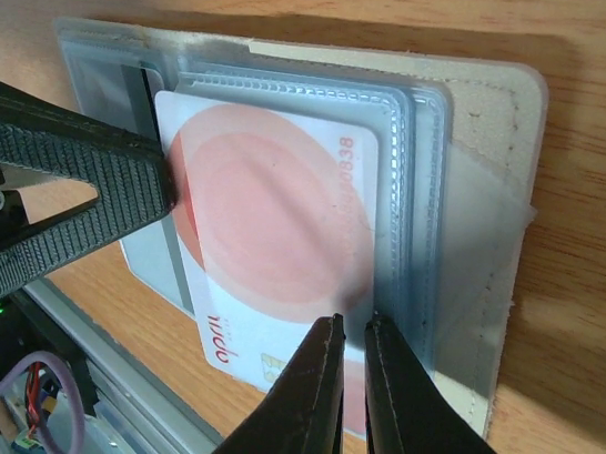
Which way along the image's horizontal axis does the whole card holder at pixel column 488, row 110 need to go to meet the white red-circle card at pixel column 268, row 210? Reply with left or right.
left

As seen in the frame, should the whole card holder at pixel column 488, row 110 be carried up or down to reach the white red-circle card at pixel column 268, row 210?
down

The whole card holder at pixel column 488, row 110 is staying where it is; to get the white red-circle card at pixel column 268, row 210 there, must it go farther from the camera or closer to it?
closer

